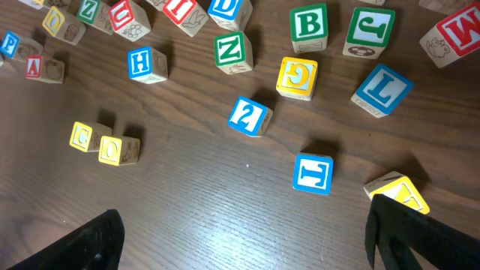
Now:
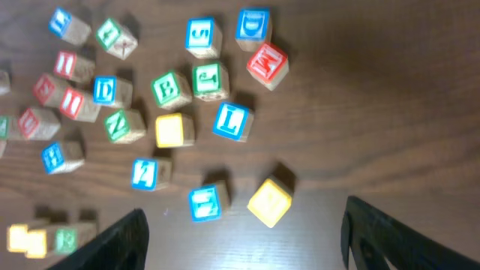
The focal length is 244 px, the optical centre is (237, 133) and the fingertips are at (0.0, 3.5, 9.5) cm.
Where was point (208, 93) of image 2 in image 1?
[365, 44]
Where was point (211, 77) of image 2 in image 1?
[378, 26]
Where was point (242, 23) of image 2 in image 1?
out of view
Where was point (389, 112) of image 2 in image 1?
out of view
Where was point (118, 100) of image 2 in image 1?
[237, 18]
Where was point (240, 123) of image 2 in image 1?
[397, 95]
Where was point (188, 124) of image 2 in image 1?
[316, 76]
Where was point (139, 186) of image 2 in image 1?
[237, 126]
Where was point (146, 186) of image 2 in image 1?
[246, 129]
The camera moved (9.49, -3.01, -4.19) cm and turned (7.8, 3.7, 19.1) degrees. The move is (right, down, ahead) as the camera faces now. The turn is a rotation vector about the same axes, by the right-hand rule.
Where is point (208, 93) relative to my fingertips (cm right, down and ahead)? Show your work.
In image 1: (365, 44)
Lens distortion: small
Without the rotation = (365, 44) rotated by (-7.8, -3.7, -19.1) degrees = (312, 50)
Disparity in x = 312 - 208 = 104 px
Pixels from centre = 312 - 237 = 75 px
Depth = (focal length × move right - pixels from centre × move ahead) / disparity = (244 × 9.49 - 75 × (-4.19)) / 104 = (2315.56 - (-314.25)) / 104 = 2629.81 / 104 = 25.3 cm
Right of the camera = (x - centre x) × depth / focal length = (208 - 237) × 25.3 / 244 = -3.0 cm
Down from the camera = (y - centre y) × depth / focal length = (93 - 133) × 25.3 / 244 = -4.1 cm
Offset = (right, down, depth) - fingertips = (-3.0, -4.1, 25.3) - (0.0, 3.5, 9.5) = (-3.0, -7.6, 15.8) cm
Would the fingertips close on that exact spot? no
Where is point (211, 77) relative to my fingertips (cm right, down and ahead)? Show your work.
In image 1: (378, 26)
Lens distortion: small
Without the rotation = (378, 26) rotated by (-7.8, -3.7, -19.1) degrees = (317, 32)
Disparity in x = 317 - 211 = 106 px
Pixels from centre = 317 - 237 = 80 px
Depth = (focal length × move right - pixels from centre × move ahead) / disparity = (244 × 9.49 - 80 × (-4.19)) / 106 = (2315.56 - (-335.2)) / 106 = 2650.76 / 106 = 25.0 cm
Right of the camera = (x - centre x) × depth / focal length = (211 - 237) × 25.0 / 244 = -2.7 cm
Down from the camera = (y - centre y) × depth / focal length = (77 - 133) × 25.0 / 244 = -5.7 cm
Offset = (right, down, depth) - fingertips = (-2.7, -5.7, 25.0) - (0.0, 3.5, 9.5) = (-2.7, -9.2, 15.5) cm
Would the fingertips close on that exact spot? no
